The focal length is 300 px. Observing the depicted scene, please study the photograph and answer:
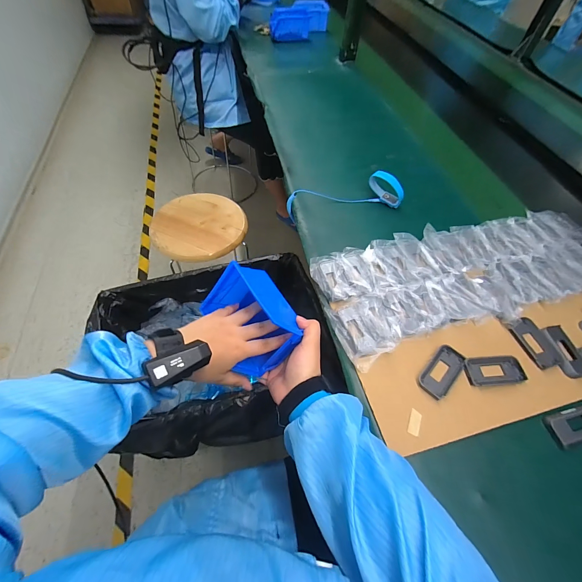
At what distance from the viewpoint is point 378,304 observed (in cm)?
44.7

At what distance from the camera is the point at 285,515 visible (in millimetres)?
412

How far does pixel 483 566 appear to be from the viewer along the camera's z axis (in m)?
0.244

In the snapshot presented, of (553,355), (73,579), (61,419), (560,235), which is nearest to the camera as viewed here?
(73,579)

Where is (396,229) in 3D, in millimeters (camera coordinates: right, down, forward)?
(211, -122, 589)

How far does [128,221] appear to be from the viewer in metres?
1.459

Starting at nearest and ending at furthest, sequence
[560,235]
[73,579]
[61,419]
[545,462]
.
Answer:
1. [73,579]
2. [61,419]
3. [545,462]
4. [560,235]

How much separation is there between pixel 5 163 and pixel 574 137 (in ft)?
7.965

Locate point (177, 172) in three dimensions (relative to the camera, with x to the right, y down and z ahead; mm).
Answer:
(-673, -704, 1762)

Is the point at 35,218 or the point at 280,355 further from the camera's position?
the point at 35,218

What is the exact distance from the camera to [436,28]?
1401 mm

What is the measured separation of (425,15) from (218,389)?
1858 mm

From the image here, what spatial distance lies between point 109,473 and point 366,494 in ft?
3.279

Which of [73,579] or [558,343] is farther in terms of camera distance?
[558,343]

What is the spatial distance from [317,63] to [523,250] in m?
0.879

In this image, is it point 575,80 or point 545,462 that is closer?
point 545,462

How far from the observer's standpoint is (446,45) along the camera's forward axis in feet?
4.597

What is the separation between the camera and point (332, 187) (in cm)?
63.5

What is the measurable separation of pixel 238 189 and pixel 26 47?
1.291 metres

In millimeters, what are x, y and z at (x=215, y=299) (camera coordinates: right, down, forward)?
(-118, 13, 459)

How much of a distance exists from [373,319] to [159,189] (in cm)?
160.9

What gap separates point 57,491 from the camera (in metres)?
0.865

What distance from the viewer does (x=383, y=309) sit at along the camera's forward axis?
44.4 centimetres
